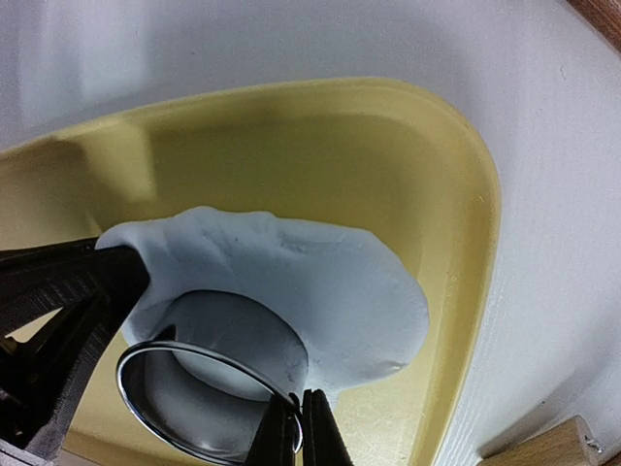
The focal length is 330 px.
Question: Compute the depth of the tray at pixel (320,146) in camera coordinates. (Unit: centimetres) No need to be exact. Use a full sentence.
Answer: In camera coordinates, the tray at pixel (320,146) has a depth of 9 centimeters.

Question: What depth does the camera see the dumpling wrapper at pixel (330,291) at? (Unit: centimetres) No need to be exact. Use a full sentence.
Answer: The dumpling wrapper at pixel (330,291) has a depth from the camera of 9 centimeters.

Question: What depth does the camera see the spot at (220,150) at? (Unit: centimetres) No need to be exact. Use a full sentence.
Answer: The estimated depth of the spot at (220,150) from the camera is 9 centimeters.

